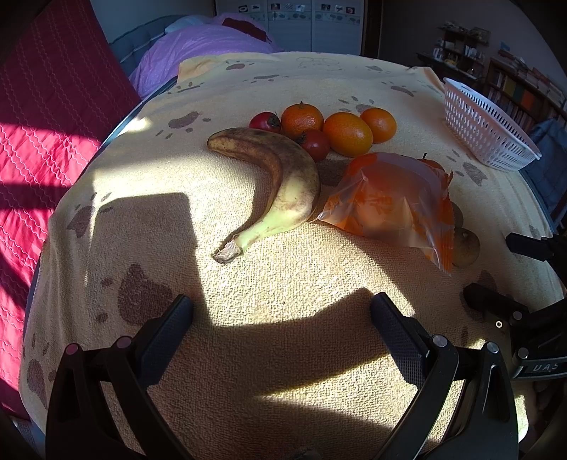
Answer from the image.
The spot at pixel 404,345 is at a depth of 69 millimeters.
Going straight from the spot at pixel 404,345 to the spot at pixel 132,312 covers 144 millimeters.
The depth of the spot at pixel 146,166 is 184 millimeters.
